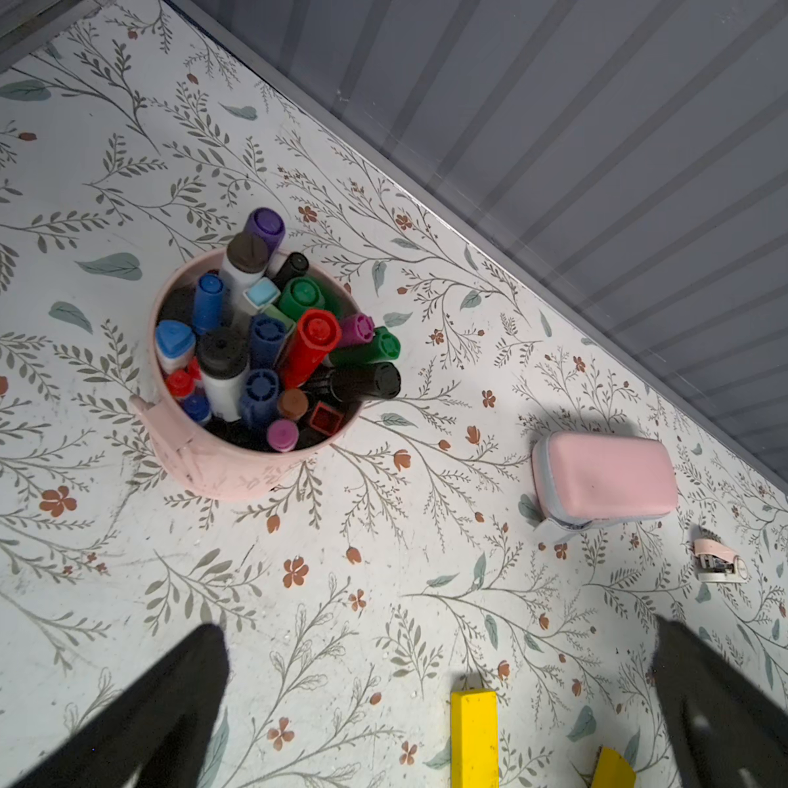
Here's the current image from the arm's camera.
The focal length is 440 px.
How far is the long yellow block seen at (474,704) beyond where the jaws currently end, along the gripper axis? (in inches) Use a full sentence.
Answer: The long yellow block seen at (474,704) lies ahead of the gripper tips, along the gripper axis, by 4.4 inches.
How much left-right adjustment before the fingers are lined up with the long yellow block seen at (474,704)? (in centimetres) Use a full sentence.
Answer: The TCP must translate sideways to align with the long yellow block seen at (474,704), by 2.5 centimetres right.
